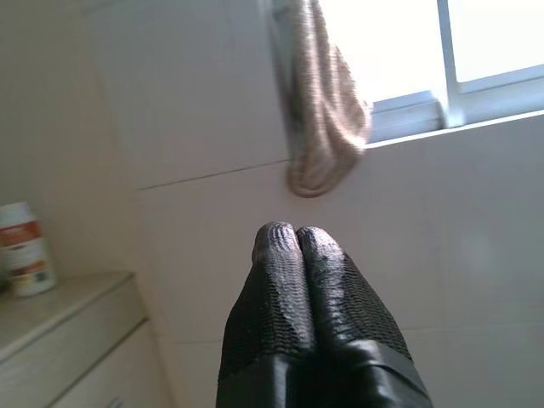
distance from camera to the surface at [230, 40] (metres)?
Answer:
Approximately 0.394 metres.
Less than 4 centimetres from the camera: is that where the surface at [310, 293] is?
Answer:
Nope
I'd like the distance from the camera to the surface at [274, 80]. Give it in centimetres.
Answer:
Around 38.7 centimetres.
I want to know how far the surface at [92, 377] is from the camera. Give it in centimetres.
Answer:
Depth: 39.8 centimetres.
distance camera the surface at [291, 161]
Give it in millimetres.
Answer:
392 millimetres.
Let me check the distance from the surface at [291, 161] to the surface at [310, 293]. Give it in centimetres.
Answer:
They're about 33.5 centimetres apart.
